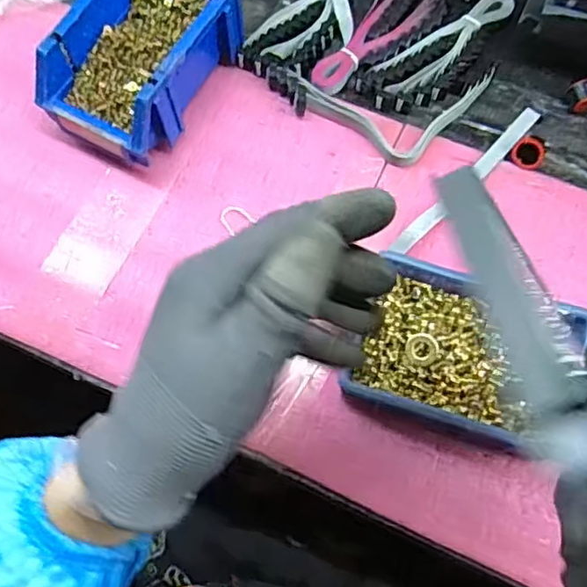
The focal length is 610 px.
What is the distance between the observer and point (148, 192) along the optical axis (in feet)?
1.56

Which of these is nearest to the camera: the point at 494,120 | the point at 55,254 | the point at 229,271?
the point at 229,271

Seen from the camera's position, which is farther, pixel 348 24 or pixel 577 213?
pixel 348 24

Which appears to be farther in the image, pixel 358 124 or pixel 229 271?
pixel 358 124

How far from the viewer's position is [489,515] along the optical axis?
39.1 cm

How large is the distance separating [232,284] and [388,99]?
1.073 ft

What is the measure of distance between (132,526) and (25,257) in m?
0.29

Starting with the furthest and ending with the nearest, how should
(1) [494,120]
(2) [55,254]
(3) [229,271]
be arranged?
(1) [494,120]
(2) [55,254]
(3) [229,271]

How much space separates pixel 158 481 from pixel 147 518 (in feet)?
0.06

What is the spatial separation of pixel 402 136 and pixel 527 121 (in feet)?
0.32

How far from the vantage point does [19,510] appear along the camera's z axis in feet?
0.82

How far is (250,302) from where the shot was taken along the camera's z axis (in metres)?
0.23

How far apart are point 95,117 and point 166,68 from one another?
7.5cm

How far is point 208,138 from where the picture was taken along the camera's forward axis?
0.49 meters

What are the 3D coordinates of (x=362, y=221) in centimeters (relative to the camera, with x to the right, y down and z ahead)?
(2.8, -3.0, 24.9)

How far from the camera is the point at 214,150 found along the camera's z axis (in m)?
0.49

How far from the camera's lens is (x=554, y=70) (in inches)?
20.36

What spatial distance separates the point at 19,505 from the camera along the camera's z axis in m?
0.25

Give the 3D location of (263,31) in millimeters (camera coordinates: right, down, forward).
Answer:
(-26, -223, 515)

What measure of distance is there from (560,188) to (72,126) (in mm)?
374

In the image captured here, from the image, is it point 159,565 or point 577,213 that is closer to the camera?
point 577,213

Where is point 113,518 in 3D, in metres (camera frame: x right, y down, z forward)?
(-0.067, 0.083, 0.228)

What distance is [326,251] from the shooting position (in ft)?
0.73
